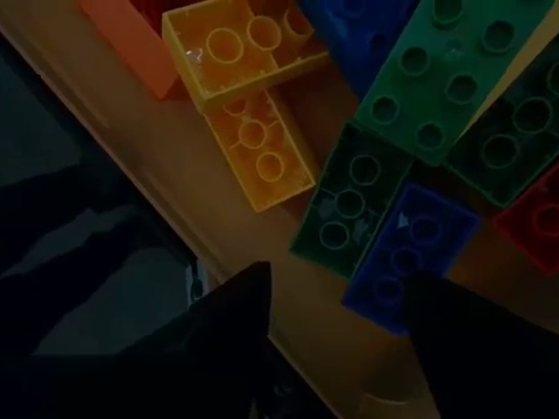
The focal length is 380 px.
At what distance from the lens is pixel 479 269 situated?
168 millimetres

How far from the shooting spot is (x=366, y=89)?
134mm

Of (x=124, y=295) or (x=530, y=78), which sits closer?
(x=530, y=78)

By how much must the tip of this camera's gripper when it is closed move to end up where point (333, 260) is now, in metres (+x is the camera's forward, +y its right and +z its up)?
(0.064, 0.007, -0.004)

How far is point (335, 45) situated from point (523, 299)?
128mm

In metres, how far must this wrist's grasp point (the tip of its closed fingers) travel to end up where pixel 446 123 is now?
0.056

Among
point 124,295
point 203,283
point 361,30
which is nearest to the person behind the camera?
point 361,30

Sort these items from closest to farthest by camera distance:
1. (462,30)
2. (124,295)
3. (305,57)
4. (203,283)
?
(462,30) < (305,57) < (203,283) < (124,295)

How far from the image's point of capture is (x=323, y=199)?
0.165 m

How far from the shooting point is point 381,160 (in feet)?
0.497

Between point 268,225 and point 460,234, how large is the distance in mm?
87

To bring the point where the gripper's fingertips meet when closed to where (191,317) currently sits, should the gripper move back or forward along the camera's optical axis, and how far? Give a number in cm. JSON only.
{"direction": "back", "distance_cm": 3.6}

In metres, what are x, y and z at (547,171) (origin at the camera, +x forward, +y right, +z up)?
(0.133, 0.100, 0.014)

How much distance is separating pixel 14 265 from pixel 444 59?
10.84 inches

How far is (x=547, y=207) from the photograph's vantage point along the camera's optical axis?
0.136 m

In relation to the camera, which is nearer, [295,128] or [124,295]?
[295,128]

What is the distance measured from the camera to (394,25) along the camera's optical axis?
0.406 feet

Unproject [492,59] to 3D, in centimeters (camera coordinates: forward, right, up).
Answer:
(10.4, 6.1, 4.3)

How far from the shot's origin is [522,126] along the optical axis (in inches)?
5.22

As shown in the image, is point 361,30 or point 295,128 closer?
point 361,30

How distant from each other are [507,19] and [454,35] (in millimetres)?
14

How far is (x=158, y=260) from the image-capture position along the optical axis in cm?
22.5

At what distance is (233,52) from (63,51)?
73mm

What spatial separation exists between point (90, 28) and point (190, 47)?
6.2 cm

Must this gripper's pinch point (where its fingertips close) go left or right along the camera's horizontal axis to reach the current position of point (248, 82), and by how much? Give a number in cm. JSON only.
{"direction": "left", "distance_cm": 2.9}

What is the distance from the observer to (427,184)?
0.154 meters

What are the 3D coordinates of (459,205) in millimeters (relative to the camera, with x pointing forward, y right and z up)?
(143, 71, 2)
